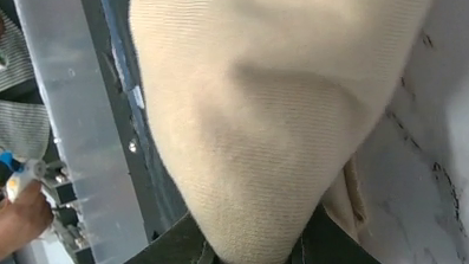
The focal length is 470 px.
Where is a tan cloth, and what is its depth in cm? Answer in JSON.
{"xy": [274, 47], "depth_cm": 8.3}
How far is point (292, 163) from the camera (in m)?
0.088
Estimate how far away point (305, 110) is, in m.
0.087
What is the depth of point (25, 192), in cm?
86.2
